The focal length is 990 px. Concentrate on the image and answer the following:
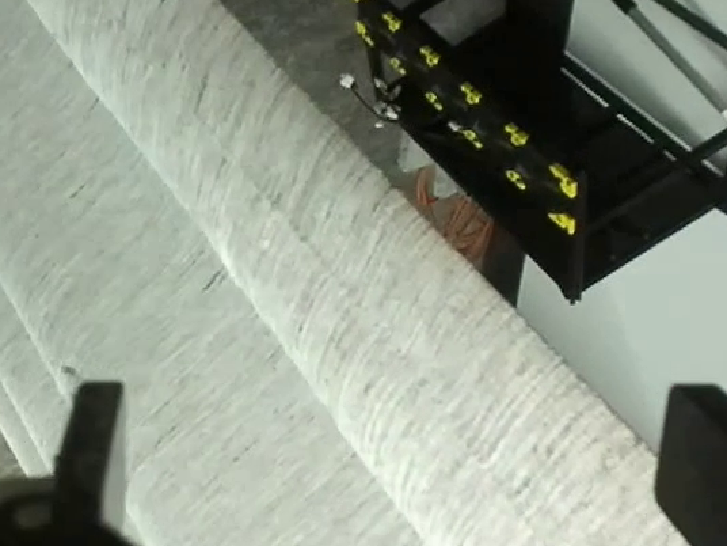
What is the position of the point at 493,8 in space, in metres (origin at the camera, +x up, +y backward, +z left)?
(0.483, -1.897, -0.229)

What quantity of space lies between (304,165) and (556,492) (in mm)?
131

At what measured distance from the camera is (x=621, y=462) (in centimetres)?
24.1

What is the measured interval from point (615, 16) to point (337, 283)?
1548mm

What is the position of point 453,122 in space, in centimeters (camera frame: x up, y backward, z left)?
(23.9, -163.8, -13.8)

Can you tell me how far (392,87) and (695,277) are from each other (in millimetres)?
642

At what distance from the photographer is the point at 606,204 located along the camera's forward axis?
1614 millimetres

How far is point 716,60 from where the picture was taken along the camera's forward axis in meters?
1.599

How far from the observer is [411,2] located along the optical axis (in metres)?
1.782

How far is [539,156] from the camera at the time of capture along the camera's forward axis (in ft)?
4.952

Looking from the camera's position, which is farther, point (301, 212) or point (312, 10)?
point (312, 10)

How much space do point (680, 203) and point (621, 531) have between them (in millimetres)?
1471

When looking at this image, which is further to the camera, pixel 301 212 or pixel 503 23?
pixel 503 23

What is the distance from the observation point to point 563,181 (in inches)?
58.60

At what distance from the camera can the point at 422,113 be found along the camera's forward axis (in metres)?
1.698

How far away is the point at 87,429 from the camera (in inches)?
5.24

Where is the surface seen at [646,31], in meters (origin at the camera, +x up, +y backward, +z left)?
(0.378, -1.667, -0.433)

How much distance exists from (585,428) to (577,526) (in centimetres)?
2.3

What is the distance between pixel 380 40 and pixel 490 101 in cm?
24.7

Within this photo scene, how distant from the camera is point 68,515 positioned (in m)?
0.112
